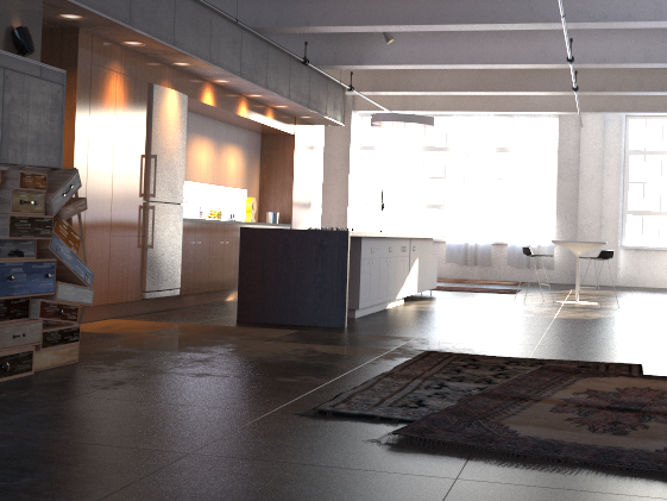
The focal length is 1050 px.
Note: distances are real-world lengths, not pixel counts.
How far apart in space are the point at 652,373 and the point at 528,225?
15953 millimetres

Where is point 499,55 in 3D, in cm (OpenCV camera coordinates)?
(242, -284, 1525)

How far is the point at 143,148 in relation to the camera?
1094 cm

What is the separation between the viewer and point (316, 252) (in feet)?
34.5

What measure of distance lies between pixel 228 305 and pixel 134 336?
13.4 feet

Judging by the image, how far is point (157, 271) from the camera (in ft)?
37.0

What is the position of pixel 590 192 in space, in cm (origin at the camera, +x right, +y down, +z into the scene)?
(562, -128, 2309)

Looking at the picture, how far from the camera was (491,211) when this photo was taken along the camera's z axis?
77.6ft

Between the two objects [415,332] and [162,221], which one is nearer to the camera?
[415,332]

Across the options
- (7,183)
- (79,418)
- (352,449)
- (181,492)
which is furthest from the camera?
(7,183)

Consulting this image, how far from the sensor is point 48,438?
15.0 feet

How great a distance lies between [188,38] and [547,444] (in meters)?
7.16

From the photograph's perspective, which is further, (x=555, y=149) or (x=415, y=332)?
(x=555, y=149)

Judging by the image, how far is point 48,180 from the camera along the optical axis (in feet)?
22.5

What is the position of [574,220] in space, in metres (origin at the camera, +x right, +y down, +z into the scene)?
(5.33, -0.66, 23.30)

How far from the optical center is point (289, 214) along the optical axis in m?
16.3

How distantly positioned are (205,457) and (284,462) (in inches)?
12.9

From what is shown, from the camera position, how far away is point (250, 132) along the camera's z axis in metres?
15.9

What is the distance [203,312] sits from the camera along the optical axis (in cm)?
1173

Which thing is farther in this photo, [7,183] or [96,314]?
[96,314]

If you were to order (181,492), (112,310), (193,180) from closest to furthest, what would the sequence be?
(181,492)
(112,310)
(193,180)

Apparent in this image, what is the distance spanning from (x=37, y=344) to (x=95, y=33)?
4.12m

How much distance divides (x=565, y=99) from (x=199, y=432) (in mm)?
17059
